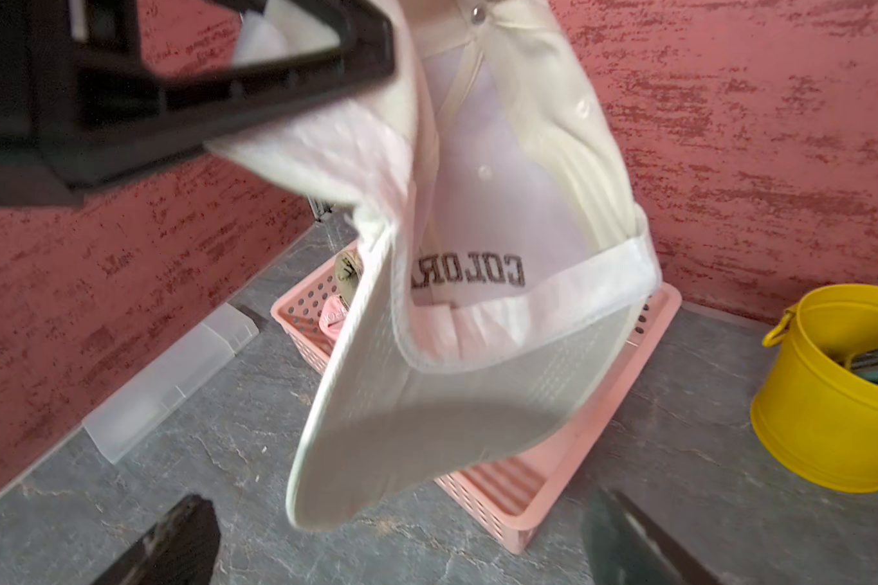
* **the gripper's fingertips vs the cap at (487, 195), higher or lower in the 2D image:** Lower
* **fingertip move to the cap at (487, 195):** Right: 1in; up: 1in; forward: 5in
